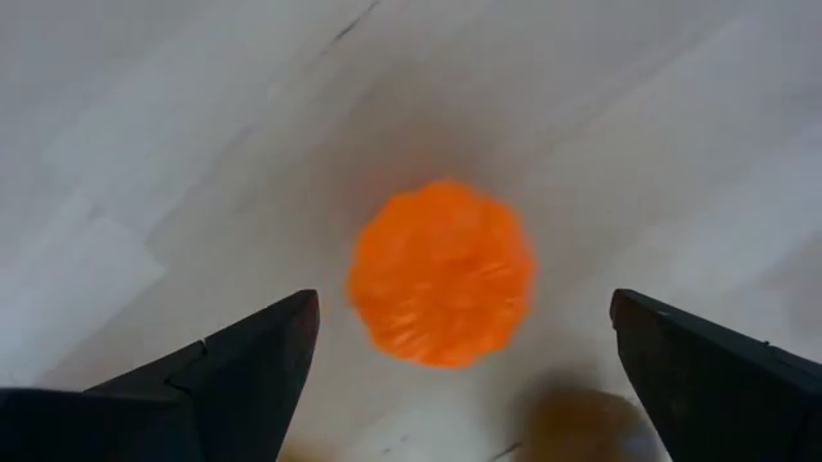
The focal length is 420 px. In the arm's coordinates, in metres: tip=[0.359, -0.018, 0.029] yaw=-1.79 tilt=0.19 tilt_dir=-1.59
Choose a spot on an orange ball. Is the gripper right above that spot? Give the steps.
Orange ball: pixel (441, 273)
Where the gripper would land: (438, 282)
Gap right in the image: about 0.001 m
Gap up in the image: about 0.002 m
Image right, in the arm's axes = (cos(yaw), sin(yaw)) = (cos(-1.79), sin(-1.79)) = (-0.217, -0.976)
Image up, in the arm's axes = (-sin(yaw), cos(yaw)) = (0.976, -0.217)
Move = gap right * image right + gap up * image up = 0.001 * (-0.217, -0.976) + 0.002 * (0.976, -0.217) = (0.002, -0.001) m
Target = tip + move = (0.359, -0.018) + (0.002, -0.001) = (0.361, -0.019) m
Distance to move = sqrt(0.002^2 + (-0.001)^2) = 0.002 m
Lined up (within 0.02 m)? 0.002 < 0.02, so yes
